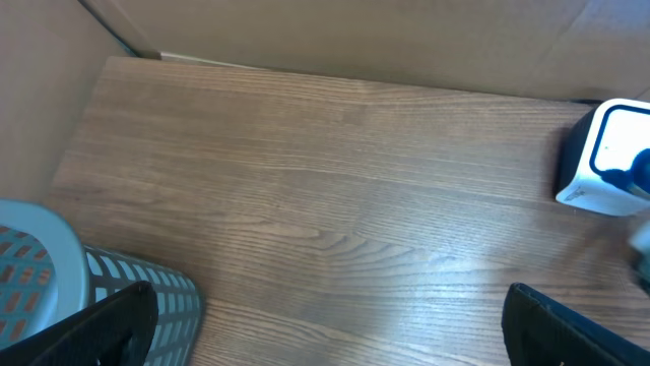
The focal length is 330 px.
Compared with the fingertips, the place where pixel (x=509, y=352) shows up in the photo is lower.
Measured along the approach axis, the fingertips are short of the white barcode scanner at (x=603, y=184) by 277 mm.
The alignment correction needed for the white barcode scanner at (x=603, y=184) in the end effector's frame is 329 mm to the right and 98 mm down.
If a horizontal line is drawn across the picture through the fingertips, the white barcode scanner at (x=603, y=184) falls above it.
